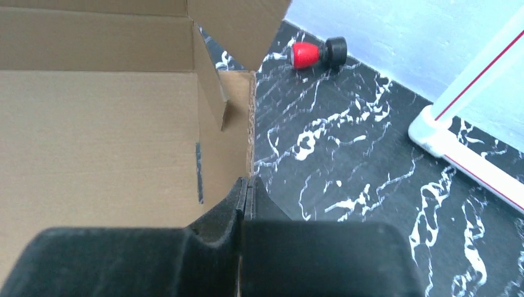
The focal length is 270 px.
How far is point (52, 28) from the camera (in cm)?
17.8
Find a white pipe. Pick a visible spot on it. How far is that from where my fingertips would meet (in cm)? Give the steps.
Where the fingertips would meet: pixel (248, 183), depth ≈ 14.9 cm
White pipe: pixel (503, 51), depth ≈ 21.7 cm
Ahead = object depth - fingertip depth = 21.7 - 14.9 = 6.8 cm
Right of the fingertips ≈ 20.5 cm
Down from the fingertips ≈ -10.0 cm
Straight-line distance = √(ahead² + right² + down²) = √(6.8² + 20.5² + (-10.0)²) = 23.8 cm
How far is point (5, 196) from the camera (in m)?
0.20
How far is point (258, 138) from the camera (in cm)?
34.1
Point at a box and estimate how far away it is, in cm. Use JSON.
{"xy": [117, 95], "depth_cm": 21.2}
